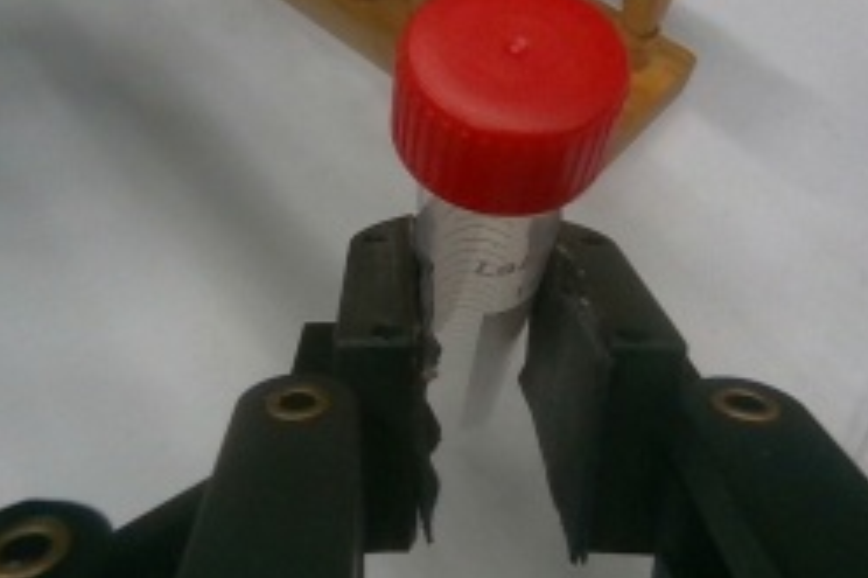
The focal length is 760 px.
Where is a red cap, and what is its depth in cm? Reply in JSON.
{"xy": [512, 61], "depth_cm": 5.4}
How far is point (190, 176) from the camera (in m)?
0.242
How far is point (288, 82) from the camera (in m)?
0.265
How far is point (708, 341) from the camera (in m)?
0.214
